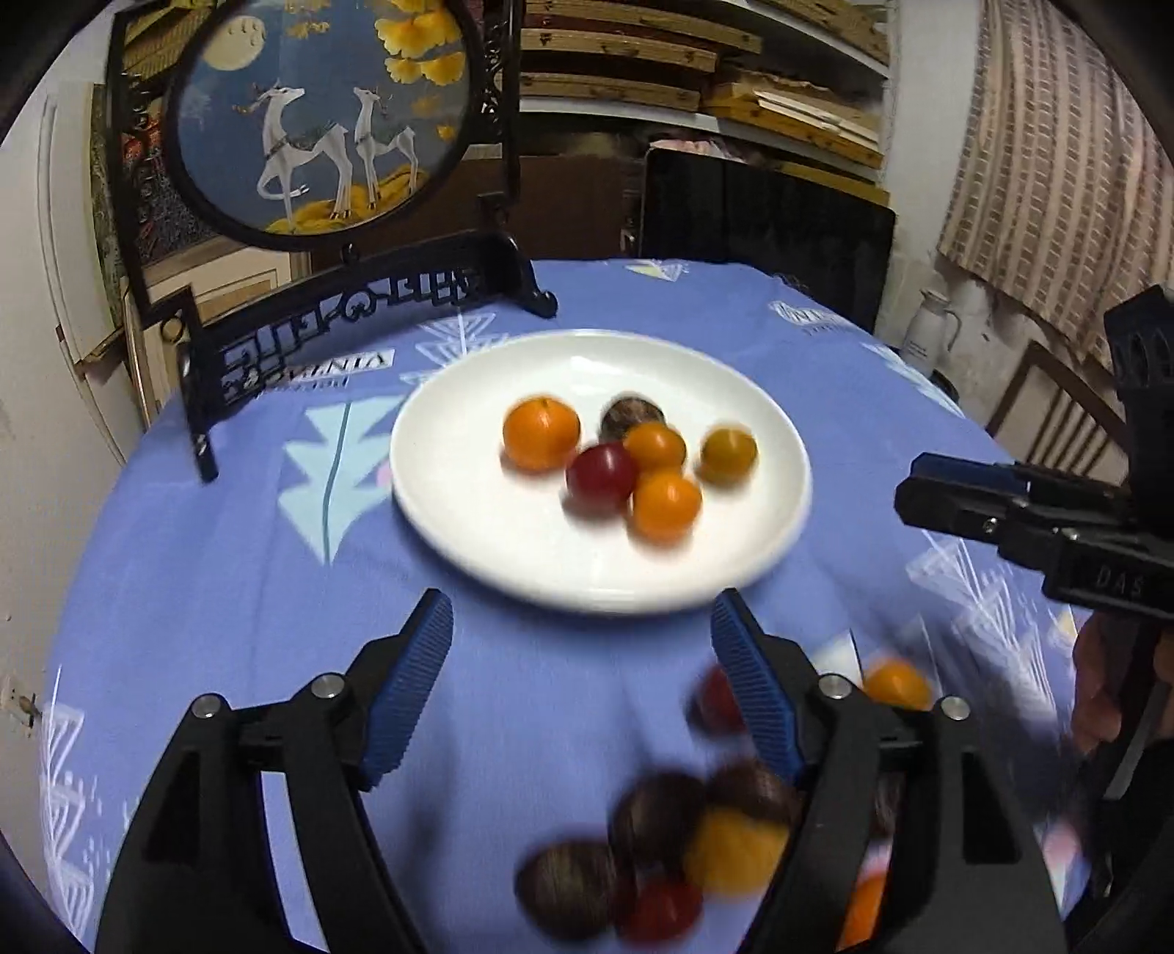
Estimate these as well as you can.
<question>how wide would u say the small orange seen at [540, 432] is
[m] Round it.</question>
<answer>0.04 metres</answer>
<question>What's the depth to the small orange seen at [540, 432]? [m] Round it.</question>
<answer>0.25 metres</answer>
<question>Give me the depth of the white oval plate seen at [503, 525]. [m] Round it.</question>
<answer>0.25 metres</answer>
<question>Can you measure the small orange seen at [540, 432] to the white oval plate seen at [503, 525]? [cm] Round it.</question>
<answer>6 centimetres</answer>
